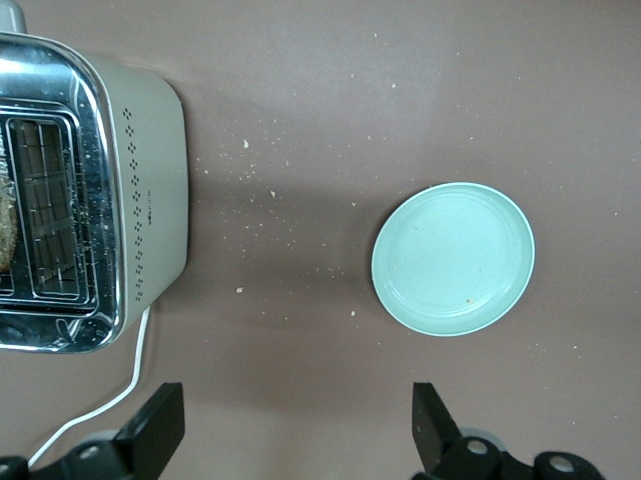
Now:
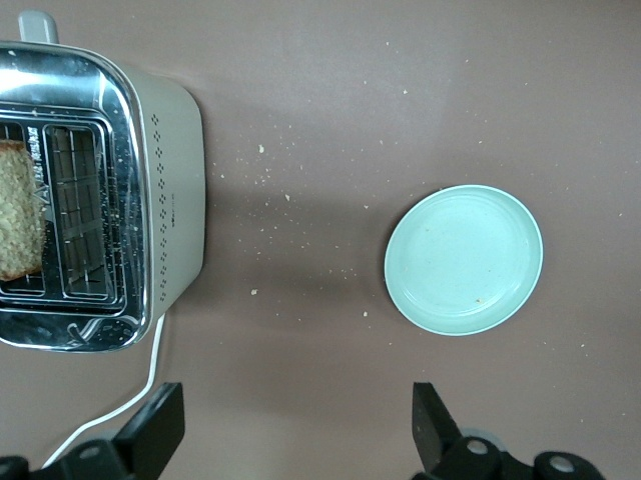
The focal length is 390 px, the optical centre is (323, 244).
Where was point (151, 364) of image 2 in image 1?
[136, 362]
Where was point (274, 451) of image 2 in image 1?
[262, 450]
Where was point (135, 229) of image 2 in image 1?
[106, 227]
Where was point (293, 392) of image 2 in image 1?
[280, 391]
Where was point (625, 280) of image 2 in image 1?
[619, 281]
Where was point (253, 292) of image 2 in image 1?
[239, 290]
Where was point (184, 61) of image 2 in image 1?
[166, 52]
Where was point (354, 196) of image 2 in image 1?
[341, 193]
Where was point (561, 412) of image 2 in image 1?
[552, 414]
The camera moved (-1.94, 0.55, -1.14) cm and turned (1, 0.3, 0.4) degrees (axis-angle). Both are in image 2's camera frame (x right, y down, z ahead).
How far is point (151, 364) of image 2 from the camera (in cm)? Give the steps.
In image 1: (136, 362)
Lens distortion: small
With the camera's turn undone = (136, 362) rotated by (-1, -0.3, -0.4) degrees = (133, 371)
Disparity in x = 133 - 151 = -18 px
Pixels from centre = 133 - 323 = -190 px
Depth = (focal length · move right - pixels from centre · move ahead) / disparity = (390 · (-1.94) - (-190) · (-1.14)) / (-18) = (-756.6 - 216.6) / (-18) = -973.2 / (-18) = 54.1 cm
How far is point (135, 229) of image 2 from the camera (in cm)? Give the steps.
In image 1: (106, 227)
Lens distortion: small
With the camera's turn undone = (106, 227) rotated by (-1, -0.3, -0.4) degrees = (103, 235)
Disparity in x = 103 - 135 = -32 px
Pixels from centre = 103 - 323 = -220 px
Depth = (focal length · move right - pixels from centre · move ahead) / disparity = (390 · (-1.94) - (-220) · (-1.14)) / (-32) = (-756.6 - 250.8) / (-32) = -1007.4 / (-32) = 31.5 cm
